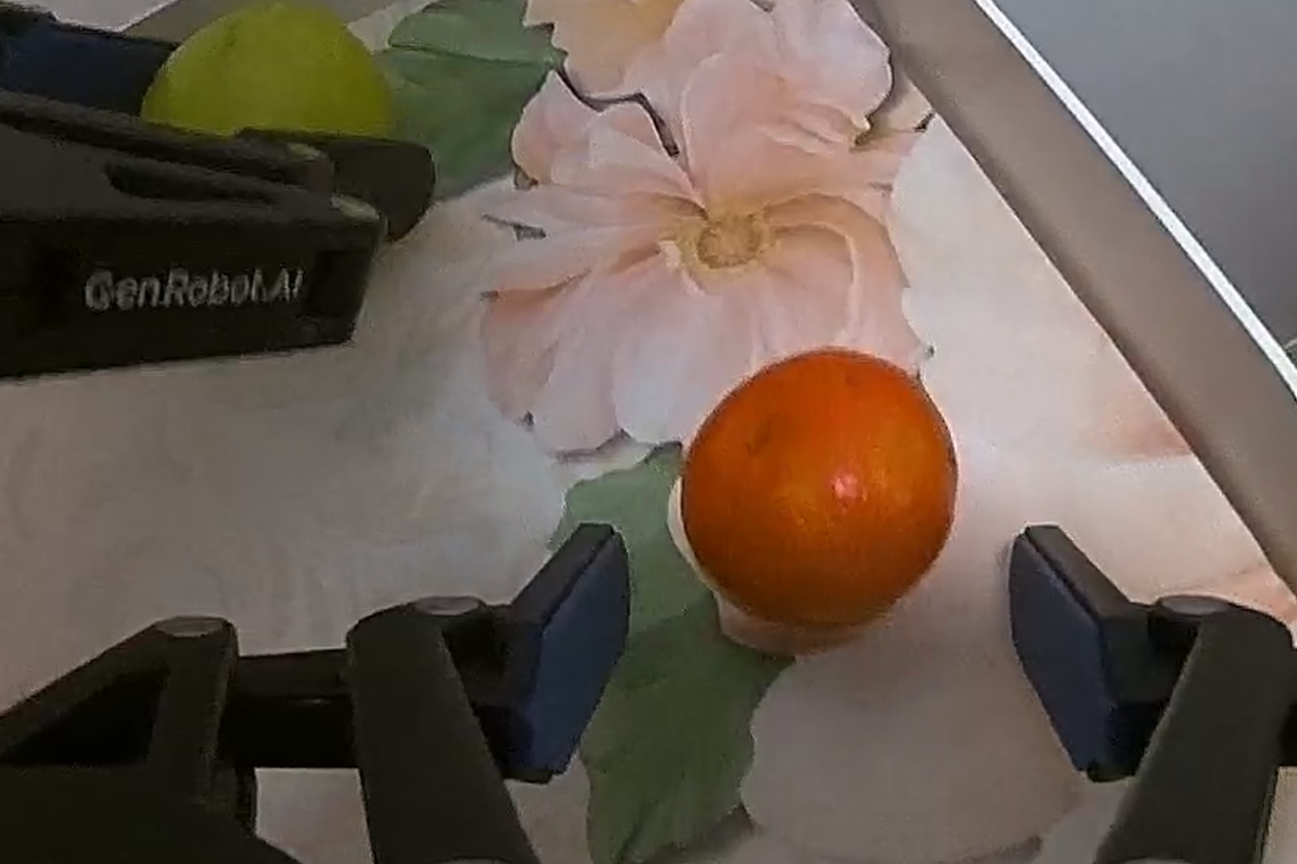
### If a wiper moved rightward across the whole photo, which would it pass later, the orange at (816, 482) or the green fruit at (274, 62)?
the orange

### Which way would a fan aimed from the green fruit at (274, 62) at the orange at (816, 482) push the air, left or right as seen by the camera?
right

